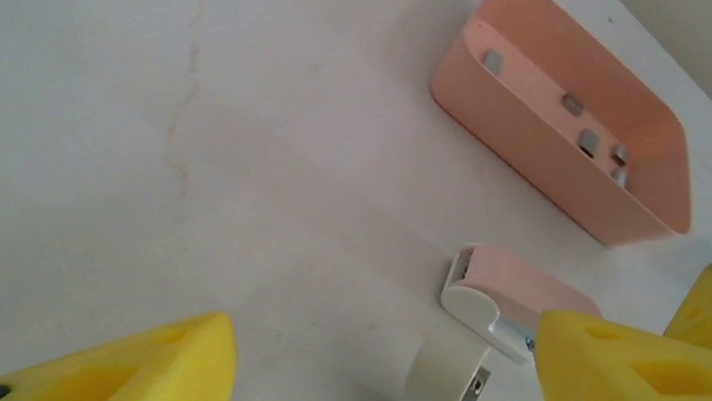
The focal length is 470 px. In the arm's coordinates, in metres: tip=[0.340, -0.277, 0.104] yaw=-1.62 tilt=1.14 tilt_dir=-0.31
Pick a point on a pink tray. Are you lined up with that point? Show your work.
Pink tray: pixel (507, 103)
Spot straight below the gripper: (258, 397)
Error right in the picture ≈ 0.105 m
Error up in the picture ≈ 0.147 m
Picture right, in the arm's axes = (cos(yaw), sin(yaw)) = (cos(-1.62), sin(-1.62)) = (-0.049, -0.999)
Picture up, in the arm's axes = (-sin(yaw), cos(yaw)) = (0.999, -0.049)
Move = error right × picture right + error up × picture up = 0.105 × (-0.049, -0.999) + 0.147 × (0.999, -0.049) = (0.142, -0.112) m
Target = tip + move = (0.340, -0.277) + (0.142, -0.112) = (0.482, -0.389) m
Length of the move = √(0.142² + (-0.112)²) = 0.181 m
Lined up (within 0.02 m)? 0.181 ≥ 0.02, so no
